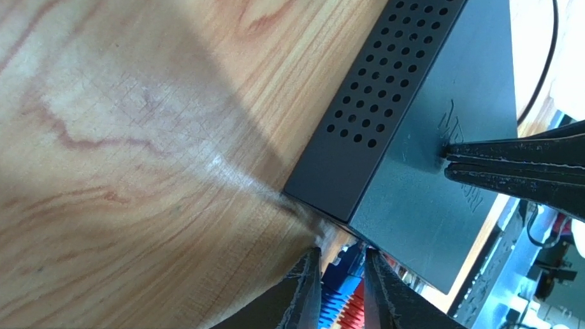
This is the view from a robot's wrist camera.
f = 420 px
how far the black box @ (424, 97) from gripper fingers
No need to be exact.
63 millimetres.
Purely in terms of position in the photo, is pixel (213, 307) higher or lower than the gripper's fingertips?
Lower.
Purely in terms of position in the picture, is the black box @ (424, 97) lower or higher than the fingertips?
Higher.
